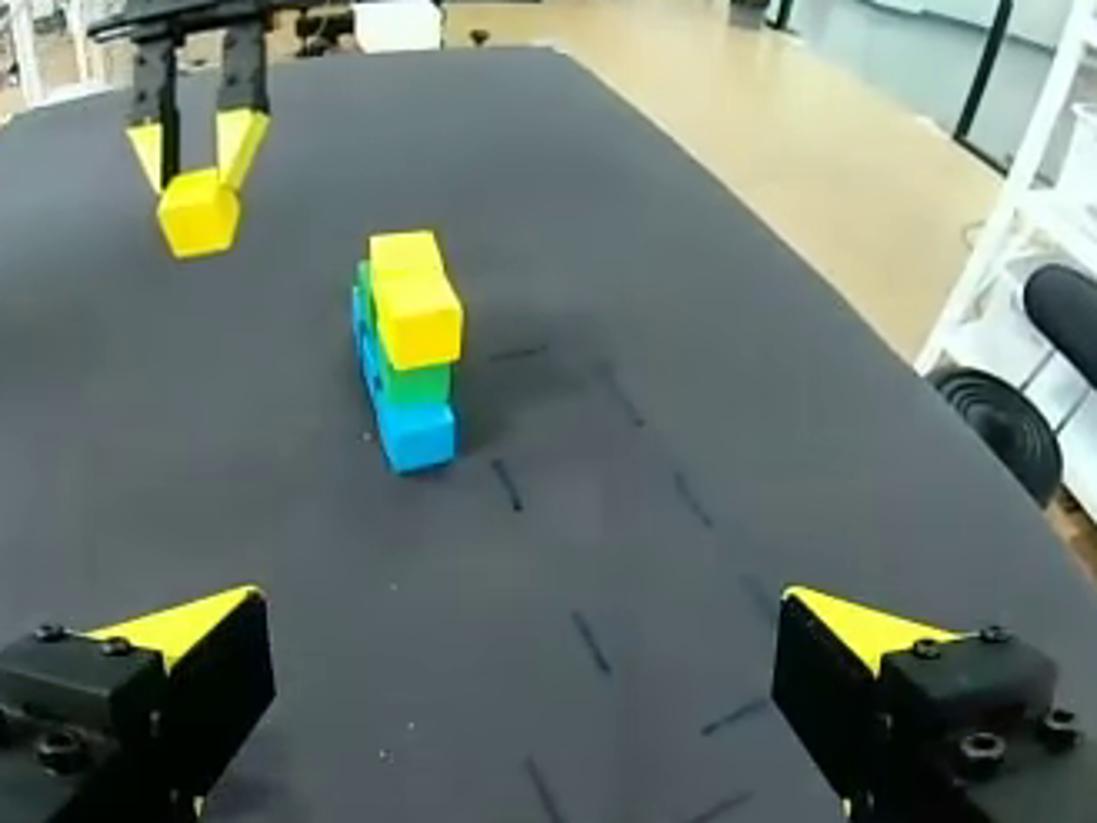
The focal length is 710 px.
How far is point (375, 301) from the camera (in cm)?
31.3
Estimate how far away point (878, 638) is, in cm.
8.0
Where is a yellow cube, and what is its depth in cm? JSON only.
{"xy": [418, 308], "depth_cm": 29.0}
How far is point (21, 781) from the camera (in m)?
0.044
